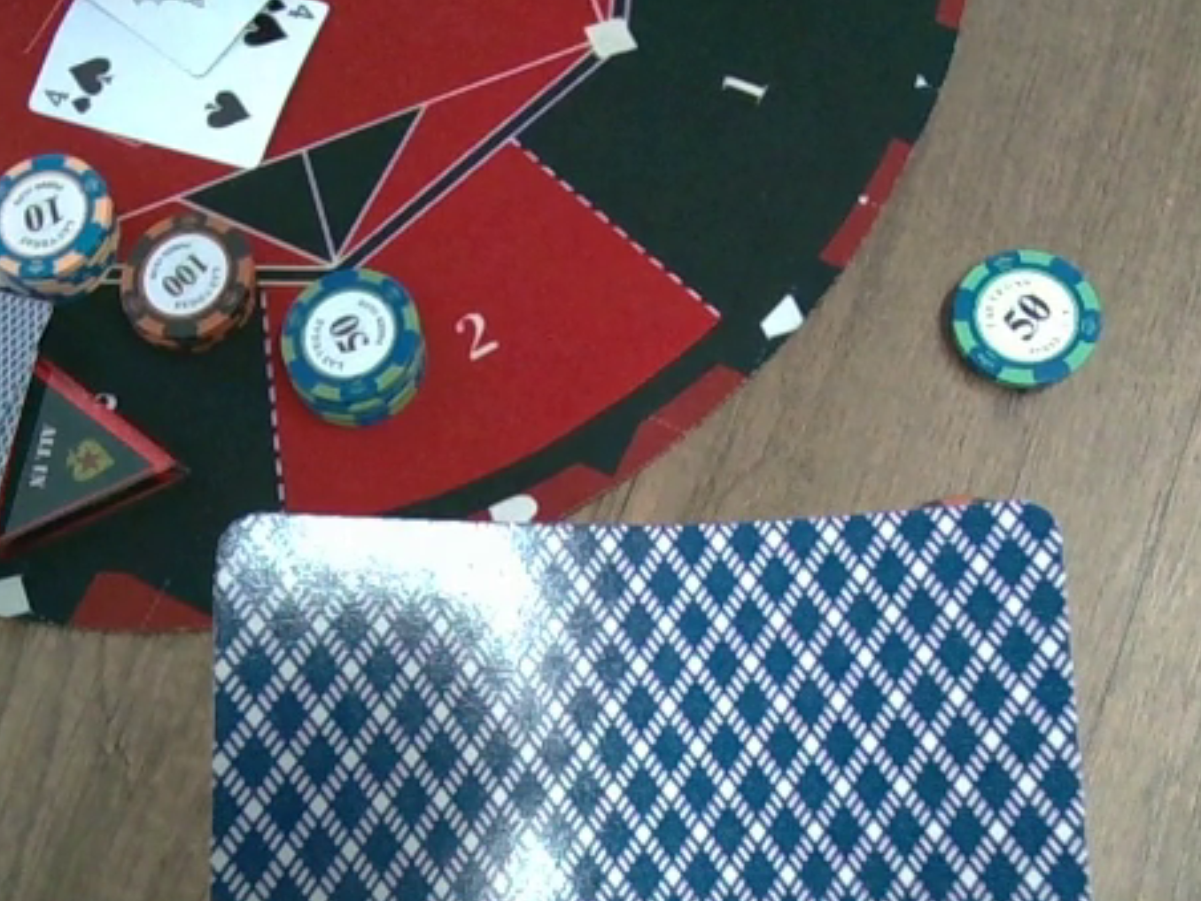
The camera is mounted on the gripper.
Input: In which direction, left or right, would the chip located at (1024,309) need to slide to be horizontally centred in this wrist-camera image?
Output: left
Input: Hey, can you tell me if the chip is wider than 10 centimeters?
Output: no
